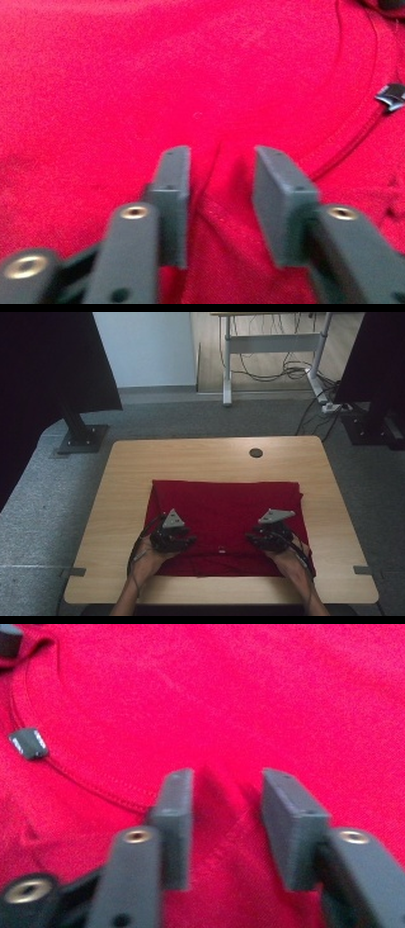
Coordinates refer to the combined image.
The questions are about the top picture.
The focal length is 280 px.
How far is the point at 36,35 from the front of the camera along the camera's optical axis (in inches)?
6.16

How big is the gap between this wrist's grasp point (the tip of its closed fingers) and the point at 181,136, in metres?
0.024

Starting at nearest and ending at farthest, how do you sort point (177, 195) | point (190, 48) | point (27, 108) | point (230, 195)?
point (177, 195)
point (230, 195)
point (27, 108)
point (190, 48)

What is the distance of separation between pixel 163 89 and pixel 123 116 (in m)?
0.025

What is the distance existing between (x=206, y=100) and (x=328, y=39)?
9.1 centimetres

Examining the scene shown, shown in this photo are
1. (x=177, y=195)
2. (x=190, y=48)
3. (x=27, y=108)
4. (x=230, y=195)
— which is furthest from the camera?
(x=190, y=48)

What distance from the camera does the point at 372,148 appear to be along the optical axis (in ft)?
0.374

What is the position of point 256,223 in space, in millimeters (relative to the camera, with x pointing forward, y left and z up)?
(98, -19, -26)

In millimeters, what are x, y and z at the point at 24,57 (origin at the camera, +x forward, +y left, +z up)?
(147, 97, 51)

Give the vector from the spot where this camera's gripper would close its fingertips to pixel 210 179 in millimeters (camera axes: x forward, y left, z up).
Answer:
(-5, 5, -3)

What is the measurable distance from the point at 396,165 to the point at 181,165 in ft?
0.276

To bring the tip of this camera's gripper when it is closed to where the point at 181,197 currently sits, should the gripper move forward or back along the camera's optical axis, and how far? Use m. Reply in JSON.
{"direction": "back", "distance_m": 0.040}

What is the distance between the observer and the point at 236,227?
0.097m

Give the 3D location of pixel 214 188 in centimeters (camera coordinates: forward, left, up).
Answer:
(10.6, -0.5, -1.4)

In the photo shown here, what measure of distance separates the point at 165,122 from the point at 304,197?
0.074 m

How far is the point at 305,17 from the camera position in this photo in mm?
179

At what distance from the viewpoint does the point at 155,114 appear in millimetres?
129

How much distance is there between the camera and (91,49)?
0.151 metres

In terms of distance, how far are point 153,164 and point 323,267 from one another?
0.233 feet

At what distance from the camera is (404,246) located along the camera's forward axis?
94 mm

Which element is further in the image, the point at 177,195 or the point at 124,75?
the point at 124,75

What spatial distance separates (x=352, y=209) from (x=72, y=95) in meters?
0.127

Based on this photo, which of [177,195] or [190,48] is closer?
[177,195]

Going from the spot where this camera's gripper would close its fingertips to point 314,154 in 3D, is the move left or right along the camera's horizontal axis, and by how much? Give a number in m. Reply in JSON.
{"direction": "right", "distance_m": 0.038}

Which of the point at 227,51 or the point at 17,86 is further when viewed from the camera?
the point at 227,51

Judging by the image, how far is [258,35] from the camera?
16.7 centimetres

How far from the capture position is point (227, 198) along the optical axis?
104mm
